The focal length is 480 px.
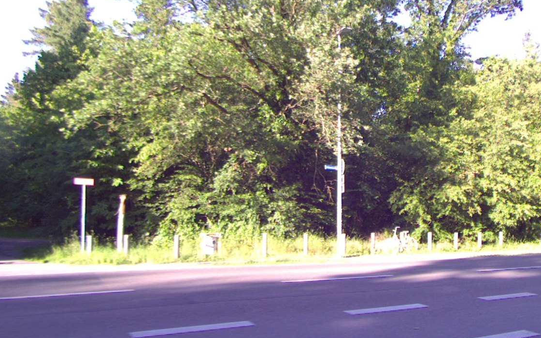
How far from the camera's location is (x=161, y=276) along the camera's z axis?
9.88 meters

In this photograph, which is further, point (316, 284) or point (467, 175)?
point (467, 175)

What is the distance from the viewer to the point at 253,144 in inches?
719

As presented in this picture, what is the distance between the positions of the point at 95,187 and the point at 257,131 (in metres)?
8.32

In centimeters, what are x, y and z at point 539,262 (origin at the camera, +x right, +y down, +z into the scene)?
(791, 262, 1323)

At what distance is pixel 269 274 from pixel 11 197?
2237 inches

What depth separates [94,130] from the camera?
22109 millimetres

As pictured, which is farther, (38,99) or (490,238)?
(38,99)

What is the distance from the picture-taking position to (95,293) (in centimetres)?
795

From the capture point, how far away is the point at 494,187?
77.8 feet

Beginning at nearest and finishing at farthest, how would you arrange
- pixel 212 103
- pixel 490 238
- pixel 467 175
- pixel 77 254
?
pixel 77 254 < pixel 212 103 < pixel 467 175 < pixel 490 238

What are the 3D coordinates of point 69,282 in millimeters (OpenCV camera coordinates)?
(-3734, 2043, 9077)

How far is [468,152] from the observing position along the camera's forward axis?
77.4ft

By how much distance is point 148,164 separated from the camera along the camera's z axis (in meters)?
21.7

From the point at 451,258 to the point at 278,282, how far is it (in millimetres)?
7351

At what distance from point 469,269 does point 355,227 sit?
14328mm

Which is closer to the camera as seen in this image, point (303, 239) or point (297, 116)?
point (303, 239)

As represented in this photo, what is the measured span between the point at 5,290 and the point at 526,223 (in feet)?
91.3

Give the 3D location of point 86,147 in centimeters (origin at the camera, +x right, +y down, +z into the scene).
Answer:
(-789, -84, 2138)

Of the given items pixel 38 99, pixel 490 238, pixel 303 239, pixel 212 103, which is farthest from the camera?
pixel 38 99

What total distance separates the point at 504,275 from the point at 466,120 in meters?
15.4

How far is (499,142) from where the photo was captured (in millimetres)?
23447

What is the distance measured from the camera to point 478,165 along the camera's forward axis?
2305cm
